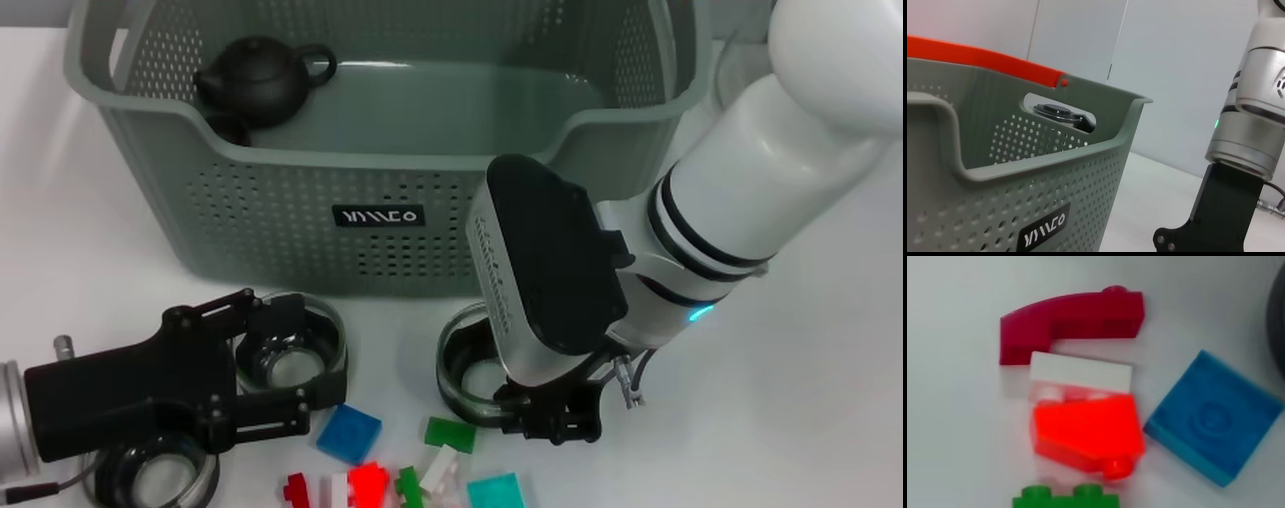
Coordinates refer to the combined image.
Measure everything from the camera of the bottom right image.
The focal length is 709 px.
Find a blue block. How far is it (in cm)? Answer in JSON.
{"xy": [1215, 416], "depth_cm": 22.3}
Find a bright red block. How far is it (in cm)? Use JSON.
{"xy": [1085, 433], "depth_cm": 21.3}
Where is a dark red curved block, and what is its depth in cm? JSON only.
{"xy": [1069, 322], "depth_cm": 22.8}
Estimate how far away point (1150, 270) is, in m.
0.250
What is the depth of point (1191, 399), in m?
0.224
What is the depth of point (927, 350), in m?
0.233
